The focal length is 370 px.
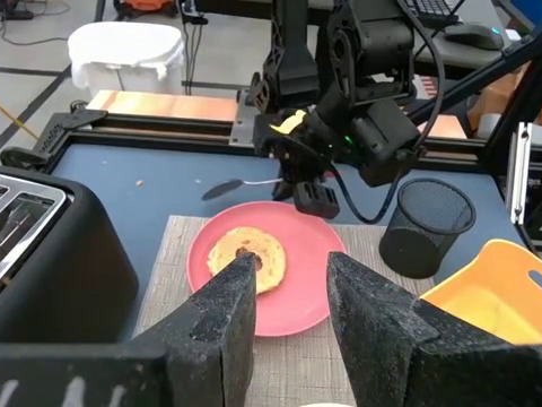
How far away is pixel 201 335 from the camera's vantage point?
0.060m

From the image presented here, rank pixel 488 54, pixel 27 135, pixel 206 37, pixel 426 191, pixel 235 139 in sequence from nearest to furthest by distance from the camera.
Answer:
pixel 426 191
pixel 235 139
pixel 488 54
pixel 27 135
pixel 206 37

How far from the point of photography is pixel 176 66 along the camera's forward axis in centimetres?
148.1

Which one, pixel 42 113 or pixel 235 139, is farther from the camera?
pixel 42 113

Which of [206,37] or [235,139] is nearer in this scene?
[235,139]

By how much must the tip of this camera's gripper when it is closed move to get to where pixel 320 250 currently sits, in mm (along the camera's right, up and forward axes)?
(57, -43, 379)

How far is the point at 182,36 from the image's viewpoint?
1481 mm

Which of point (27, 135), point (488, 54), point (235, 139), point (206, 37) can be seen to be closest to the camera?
point (235, 139)

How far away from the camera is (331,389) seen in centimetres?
38.0

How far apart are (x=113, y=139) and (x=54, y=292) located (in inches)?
16.29

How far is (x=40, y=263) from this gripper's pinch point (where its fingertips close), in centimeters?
24.5

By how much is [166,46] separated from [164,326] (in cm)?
155.3

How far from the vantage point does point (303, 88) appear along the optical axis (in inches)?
21.05

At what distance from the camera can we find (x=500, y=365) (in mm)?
41

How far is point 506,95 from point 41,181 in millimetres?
1309

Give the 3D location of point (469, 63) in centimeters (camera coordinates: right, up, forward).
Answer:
(43.5, 30.6, 80.6)

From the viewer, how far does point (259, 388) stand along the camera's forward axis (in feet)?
1.237

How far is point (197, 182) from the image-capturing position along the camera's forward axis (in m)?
0.589

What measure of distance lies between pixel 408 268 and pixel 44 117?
2.297 m

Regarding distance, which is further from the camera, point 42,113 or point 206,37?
point 206,37

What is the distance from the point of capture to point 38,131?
200.2cm

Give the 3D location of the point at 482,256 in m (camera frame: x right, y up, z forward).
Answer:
(0.252, -0.063, 0.435)

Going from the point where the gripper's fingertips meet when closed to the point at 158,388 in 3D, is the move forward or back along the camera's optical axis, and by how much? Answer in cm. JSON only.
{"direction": "back", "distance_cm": 7.4}

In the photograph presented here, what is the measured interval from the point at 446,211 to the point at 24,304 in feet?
1.481

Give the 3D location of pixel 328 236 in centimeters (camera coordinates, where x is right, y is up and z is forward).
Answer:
(7.6, -4.5, 49.0)

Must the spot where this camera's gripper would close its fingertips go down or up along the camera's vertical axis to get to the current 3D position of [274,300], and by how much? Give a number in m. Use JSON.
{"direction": "down", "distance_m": 0.097}

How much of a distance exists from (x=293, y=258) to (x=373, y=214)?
15.9 centimetres
